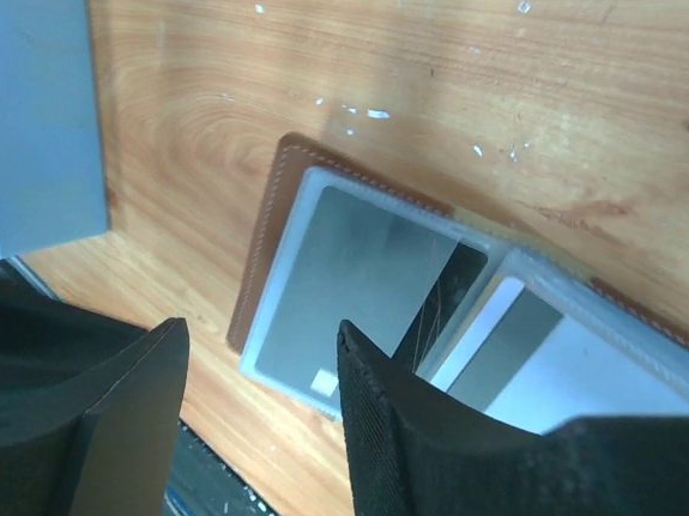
1. What's the depth of the surface at [337, 395] in this frame, in inches? Tell me briefly.
Somewhere near 8.3 inches.
2. Tell me the distance from the viewpoint to the surface at [388, 388]. (in inches) Tell me briefly.
Estimated at 3.7 inches.
3. How far from the camera would you say the surface at [289, 177] is, in inches? Tell me briefly.
Around 8.4 inches.
4. Say the depth of the surface at [176, 258]. (in inches) Tell me briefly.
Somewhere near 10.9 inches.
